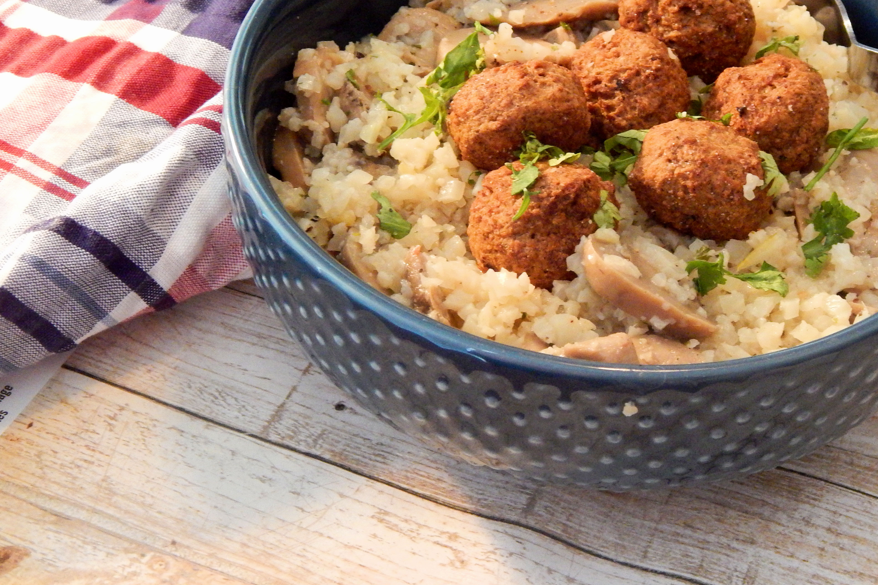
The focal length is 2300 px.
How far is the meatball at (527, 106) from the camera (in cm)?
48.7
